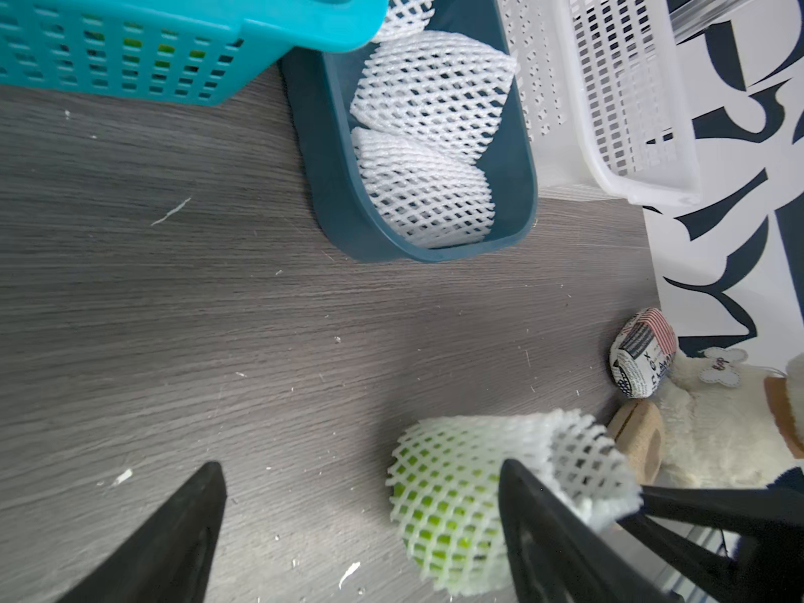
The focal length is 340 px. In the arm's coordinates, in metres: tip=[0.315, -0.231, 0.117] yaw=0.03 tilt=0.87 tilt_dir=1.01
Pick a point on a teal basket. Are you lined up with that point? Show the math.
Teal basket: at (183, 51)
Spot straight below the gripper: (251, 430)
Gap right in the image ~ -0.053 m
Gap up in the image ~ 0.137 m
Image right, in the arm's axes = (cos(yaw), sin(yaw)) = (cos(0.03), sin(0.03)) = (1.000, 0.030)
Image up, in the arm's axes = (-sin(yaw), cos(yaw)) = (-0.030, 1.000)
Move = gap right * image right + gap up * image up = -0.053 * (1.000, 0.030) + 0.137 * (-0.030, 1.000) = (-0.057, 0.135) m
New position = tip + move = (0.315, -0.231) + (-0.057, 0.135) = (0.258, -0.096) m
Length of the move = sqrt((-0.057)**2 + 0.135**2) = 0.147 m
Lined up (within 0.02 m)? 0.147 >= 0.02, so no
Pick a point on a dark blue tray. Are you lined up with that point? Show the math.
Dark blue tray: at (321, 76)
Spot straight below the gripper: (251, 430)
Gap right in the image ~ 0.005 m
Gap up in the image ~ 0.156 m
Image right, in the arm's axes = (cos(yaw), sin(yaw)) = (cos(0.03), sin(0.03)) = (1.000, 0.030)
Image up, in the arm's axes = (-sin(yaw), cos(yaw)) = (-0.030, 1.000)
Move = gap right * image right + gap up * image up = 0.005 * (1.000, 0.030) + 0.156 * (-0.030, 1.000) = (0.000, 0.156) m
New position = tip + move = (0.315, -0.231) + (0.000, 0.156) = (0.315, -0.075) m
Length of the move = sqrt(0.000**2 + 0.156**2) = 0.156 m
Lined up (within 0.02 m)? 0.156 >= 0.02, so no
